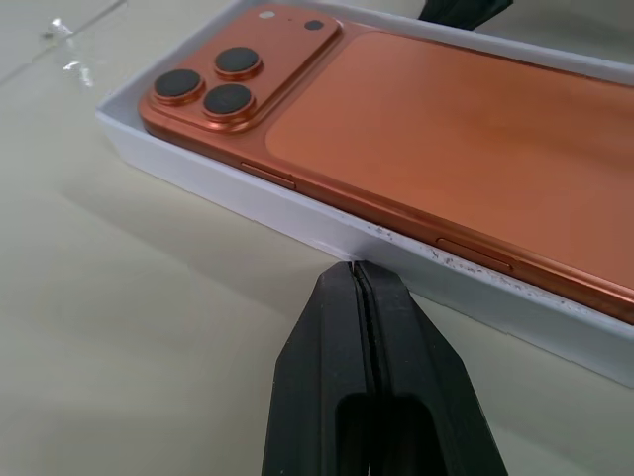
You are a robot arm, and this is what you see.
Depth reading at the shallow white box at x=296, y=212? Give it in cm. 9.9cm
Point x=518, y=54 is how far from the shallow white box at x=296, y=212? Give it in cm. 9.5cm
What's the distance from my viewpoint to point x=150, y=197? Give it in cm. 12.2cm
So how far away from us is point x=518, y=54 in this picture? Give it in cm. 12.8cm
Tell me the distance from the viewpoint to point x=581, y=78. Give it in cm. 11.4cm
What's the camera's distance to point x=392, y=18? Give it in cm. 14.6cm
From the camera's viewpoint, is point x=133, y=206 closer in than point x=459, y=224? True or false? false
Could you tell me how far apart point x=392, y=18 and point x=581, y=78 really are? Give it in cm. 6.9cm
